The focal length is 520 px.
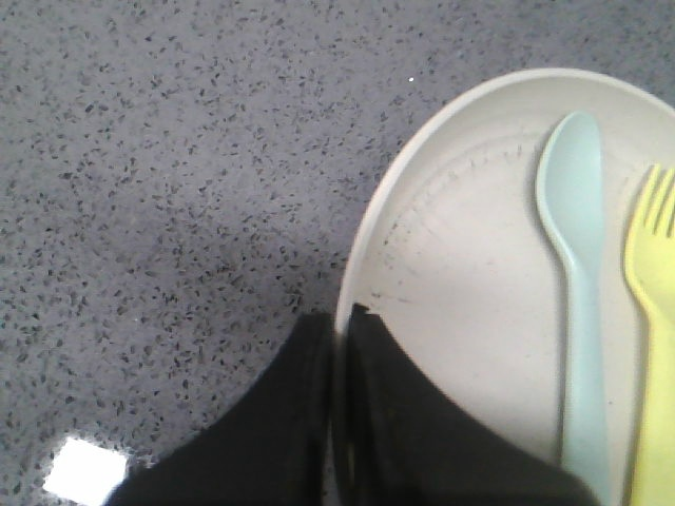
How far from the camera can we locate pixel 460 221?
16.4 centimetres

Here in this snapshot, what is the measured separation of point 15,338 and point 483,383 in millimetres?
152

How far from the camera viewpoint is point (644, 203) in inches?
7.53

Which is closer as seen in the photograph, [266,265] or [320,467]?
[320,467]

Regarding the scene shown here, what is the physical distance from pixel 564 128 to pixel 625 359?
8.4 centimetres

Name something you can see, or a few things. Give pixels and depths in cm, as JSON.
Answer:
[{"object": "plate", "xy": [474, 316], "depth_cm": 16.2}]

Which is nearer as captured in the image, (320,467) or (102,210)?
(320,467)

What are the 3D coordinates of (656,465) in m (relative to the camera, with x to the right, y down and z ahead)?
(0.109, 0.081, 0.177)

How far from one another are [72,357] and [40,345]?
11 mm

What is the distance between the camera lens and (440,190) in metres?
0.162

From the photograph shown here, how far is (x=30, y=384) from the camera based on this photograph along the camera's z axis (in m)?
0.168

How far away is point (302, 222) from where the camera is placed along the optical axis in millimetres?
196

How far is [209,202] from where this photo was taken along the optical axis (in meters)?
0.194

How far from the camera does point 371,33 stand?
0.227 metres

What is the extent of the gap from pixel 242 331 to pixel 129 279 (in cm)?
4.3

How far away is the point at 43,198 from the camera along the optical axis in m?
0.187

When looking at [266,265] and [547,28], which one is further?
[547,28]

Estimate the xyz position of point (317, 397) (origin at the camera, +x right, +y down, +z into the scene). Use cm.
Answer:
(-0.3, 2.9, 8.8)
